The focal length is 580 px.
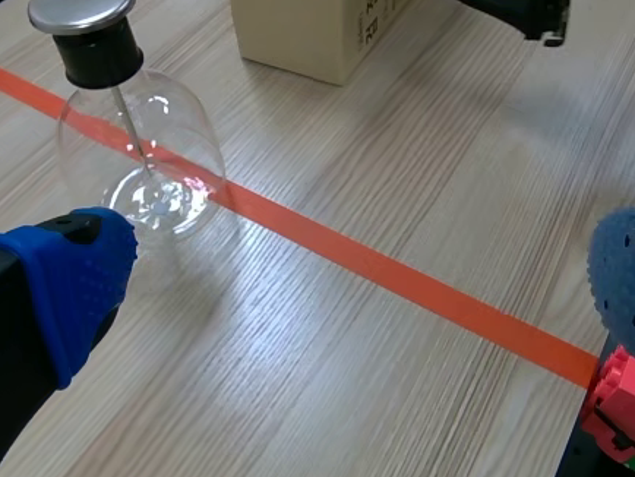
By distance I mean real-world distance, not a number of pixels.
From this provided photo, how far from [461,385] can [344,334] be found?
68 mm

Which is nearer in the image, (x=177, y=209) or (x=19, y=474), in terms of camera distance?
(x=19, y=474)

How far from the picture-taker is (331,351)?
32.0cm

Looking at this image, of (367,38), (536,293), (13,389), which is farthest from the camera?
(367,38)

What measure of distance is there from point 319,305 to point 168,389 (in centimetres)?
9.5

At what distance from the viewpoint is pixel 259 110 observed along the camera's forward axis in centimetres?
43.5

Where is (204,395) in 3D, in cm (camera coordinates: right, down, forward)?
(-6.0, 8.4, 31.1)

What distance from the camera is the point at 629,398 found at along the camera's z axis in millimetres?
280

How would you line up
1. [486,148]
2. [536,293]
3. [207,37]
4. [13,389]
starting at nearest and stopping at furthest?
[13,389]
[536,293]
[486,148]
[207,37]

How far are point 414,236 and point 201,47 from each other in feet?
0.849

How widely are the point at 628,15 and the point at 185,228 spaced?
40.2 centimetres

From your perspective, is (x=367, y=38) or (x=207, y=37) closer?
(x=367, y=38)

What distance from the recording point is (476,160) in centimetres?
39.1

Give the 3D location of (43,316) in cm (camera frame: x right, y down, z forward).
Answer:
(-4.2, 1.2, 8.8)

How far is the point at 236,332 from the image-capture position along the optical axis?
330 millimetres

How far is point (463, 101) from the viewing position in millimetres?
424

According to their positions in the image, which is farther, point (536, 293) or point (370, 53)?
point (370, 53)

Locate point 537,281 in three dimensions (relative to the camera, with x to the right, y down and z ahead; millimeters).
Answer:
(128, 25, 336)

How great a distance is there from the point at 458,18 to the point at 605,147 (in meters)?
0.172

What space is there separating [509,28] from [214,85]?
248 millimetres

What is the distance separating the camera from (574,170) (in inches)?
14.99

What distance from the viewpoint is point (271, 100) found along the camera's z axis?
0.440 m

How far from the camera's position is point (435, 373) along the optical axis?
12.18 inches
